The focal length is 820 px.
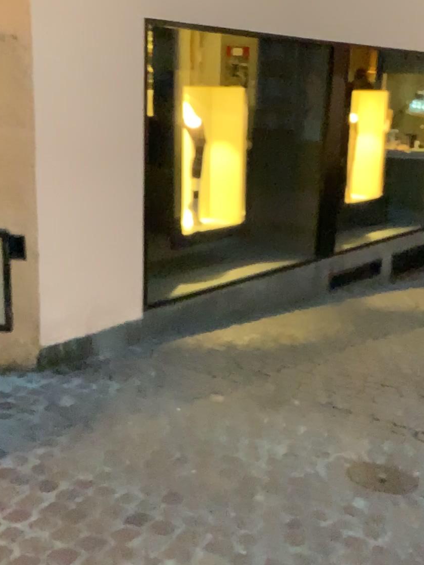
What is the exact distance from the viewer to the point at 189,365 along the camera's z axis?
15.0 feet

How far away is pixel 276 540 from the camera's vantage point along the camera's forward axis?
2726 mm

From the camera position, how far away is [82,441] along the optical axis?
137 inches

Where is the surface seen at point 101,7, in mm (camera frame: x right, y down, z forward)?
(-563, -1406, 4255)

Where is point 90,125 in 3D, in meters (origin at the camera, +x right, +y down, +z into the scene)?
(-0.64, -0.82, 4.34)

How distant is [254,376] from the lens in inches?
176

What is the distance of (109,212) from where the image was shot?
454 centimetres

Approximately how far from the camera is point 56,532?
8.88ft

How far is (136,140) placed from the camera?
457 centimetres

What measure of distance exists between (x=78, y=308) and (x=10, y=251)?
1.69 feet

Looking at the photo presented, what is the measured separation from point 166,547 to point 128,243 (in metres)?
2.35

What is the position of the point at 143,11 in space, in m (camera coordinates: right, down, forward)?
(-0.37, -1.47, 4.49)

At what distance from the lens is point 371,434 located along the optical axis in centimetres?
377

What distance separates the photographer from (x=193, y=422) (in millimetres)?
3756
